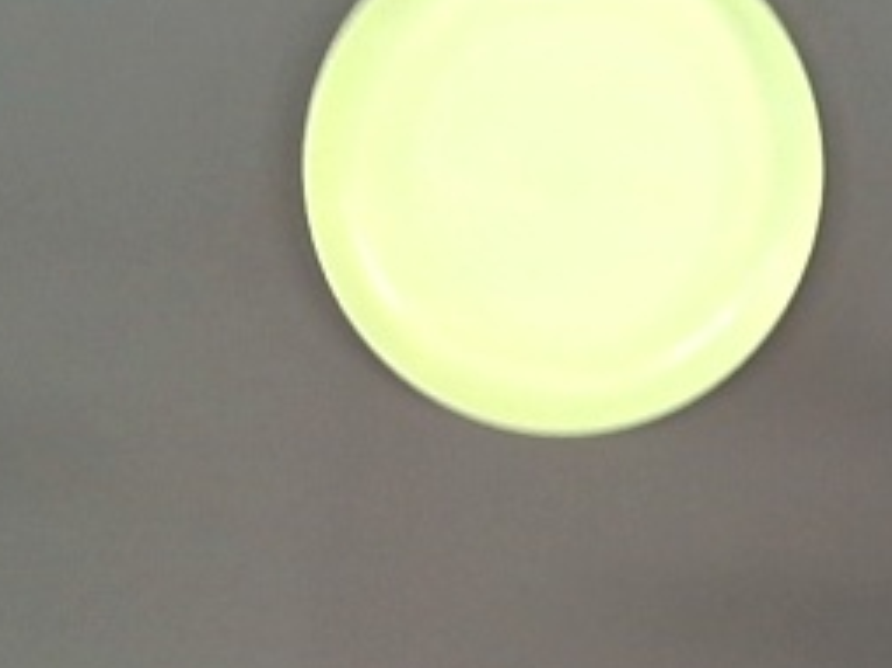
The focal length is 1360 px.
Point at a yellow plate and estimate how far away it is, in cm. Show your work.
Position in the image: (557, 117)
Endpoints: (306, 167), (820, 167)
Size in the image = 820 − 306 = 514 px
Physical size ≈ 18.4 cm
Depth = focal length × physical size / size in the image = 1360 × 18.4 / 514 = 48.7 cm
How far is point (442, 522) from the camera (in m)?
0.543
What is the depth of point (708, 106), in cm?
48.2
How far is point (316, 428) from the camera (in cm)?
52.9
